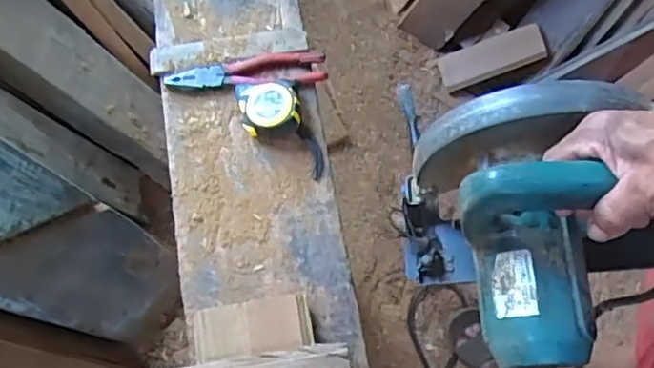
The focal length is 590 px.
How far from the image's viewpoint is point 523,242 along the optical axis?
47.5cm

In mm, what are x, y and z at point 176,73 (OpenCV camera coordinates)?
(-183, -134, 715)

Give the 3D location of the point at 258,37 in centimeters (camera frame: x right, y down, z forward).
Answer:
(-8.5, -18.3, 73.3)

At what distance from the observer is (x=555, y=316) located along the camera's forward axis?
1.497 ft

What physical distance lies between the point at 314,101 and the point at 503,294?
0.344 meters

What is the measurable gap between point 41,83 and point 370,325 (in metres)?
0.765

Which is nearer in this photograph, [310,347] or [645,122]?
[645,122]

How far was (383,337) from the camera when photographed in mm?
1223

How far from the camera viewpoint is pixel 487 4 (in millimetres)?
1296

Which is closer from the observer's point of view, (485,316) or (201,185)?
(485,316)

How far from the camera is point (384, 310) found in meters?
1.239

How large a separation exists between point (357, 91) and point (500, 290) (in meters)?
0.903

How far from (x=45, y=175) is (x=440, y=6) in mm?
898

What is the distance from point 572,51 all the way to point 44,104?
1.060 m

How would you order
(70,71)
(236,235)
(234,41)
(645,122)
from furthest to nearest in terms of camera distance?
(70,71)
(234,41)
(236,235)
(645,122)

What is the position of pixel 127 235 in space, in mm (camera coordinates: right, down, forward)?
(-337, 88, 991)

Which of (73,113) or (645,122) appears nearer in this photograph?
(645,122)

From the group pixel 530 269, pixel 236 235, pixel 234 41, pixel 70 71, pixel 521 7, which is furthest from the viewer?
pixel 521 7

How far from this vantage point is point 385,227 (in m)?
1.276

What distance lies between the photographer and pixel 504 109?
46.4cm

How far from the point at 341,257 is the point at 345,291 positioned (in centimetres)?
3.8

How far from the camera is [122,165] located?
108.3 centimetres

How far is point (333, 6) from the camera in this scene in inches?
53.55
